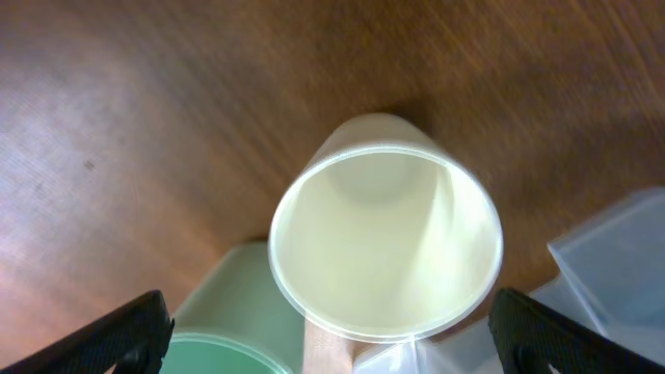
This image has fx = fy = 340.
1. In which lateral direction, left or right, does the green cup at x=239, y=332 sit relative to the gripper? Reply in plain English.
In the photo, the green cup at x=239, y=332 is found to the left of the gripper.
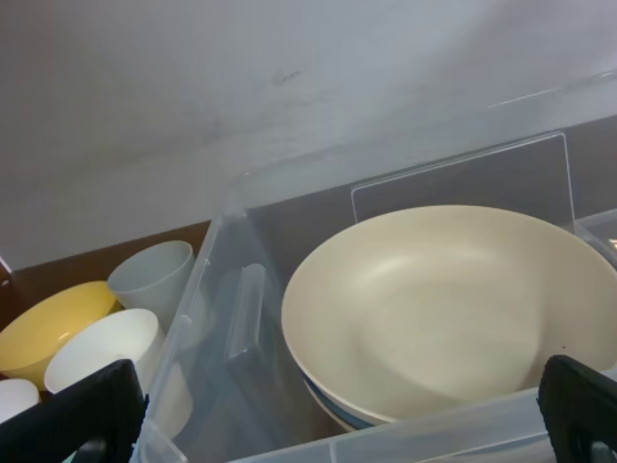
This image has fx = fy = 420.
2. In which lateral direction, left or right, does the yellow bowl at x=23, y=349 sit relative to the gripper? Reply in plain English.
In the photo, the yellow bowl at x=23, y=349 is found to the left of the gripper.
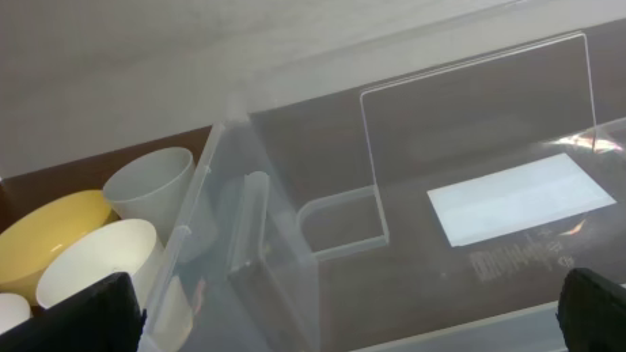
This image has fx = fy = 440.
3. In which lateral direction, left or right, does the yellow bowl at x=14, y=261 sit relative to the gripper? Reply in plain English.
In the photo, the yellow bowl at x=14, y=261 is found to the left of the gripper.
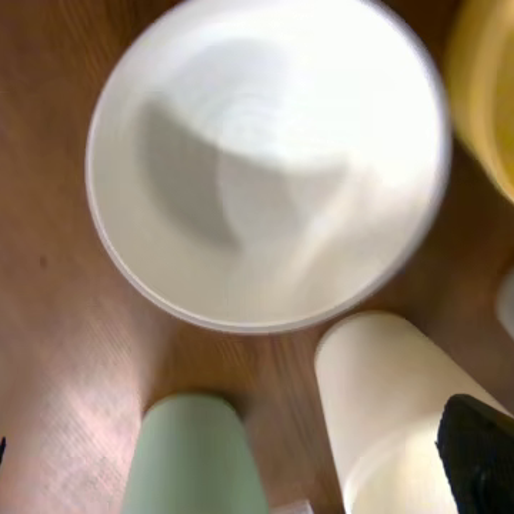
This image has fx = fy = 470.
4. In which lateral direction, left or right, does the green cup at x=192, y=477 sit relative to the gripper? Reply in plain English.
In the photo, the green cup at x=192, y=477 is found to the left of the gripper.
